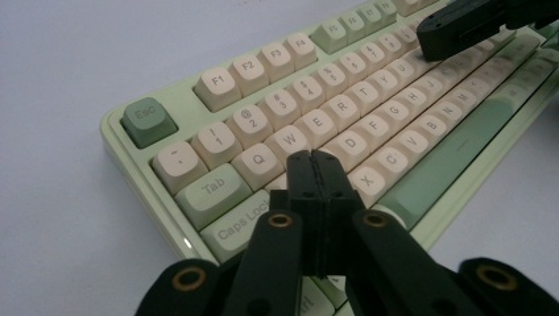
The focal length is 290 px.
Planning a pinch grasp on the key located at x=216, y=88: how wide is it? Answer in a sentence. In reality, the key located at x=216, y=88 is 1.9 centimeters wide.
